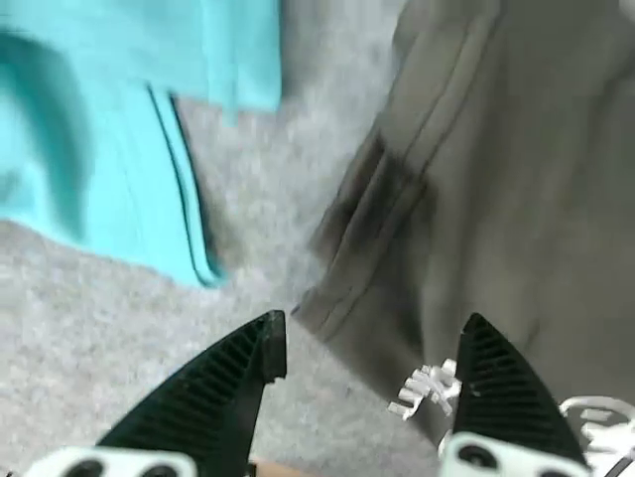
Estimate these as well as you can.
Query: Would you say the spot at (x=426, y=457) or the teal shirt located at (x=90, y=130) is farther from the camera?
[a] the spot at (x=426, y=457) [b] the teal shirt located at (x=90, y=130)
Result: [a] the spot at (x=426, y=457)
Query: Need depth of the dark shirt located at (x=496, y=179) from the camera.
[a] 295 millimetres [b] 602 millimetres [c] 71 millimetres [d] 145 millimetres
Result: [d] 145 millimetres
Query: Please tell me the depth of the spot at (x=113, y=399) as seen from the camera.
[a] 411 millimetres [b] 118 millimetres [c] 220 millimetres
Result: [c] 220 millimetres
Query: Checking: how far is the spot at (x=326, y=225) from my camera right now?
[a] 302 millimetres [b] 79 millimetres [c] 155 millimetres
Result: [c] 155 millimetres
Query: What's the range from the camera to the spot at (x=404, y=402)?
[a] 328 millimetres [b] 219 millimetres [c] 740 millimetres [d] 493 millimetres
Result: [b] 219 millimetres
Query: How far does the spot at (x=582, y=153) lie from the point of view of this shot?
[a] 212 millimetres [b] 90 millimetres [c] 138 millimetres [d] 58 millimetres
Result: [c] 138 millimetres
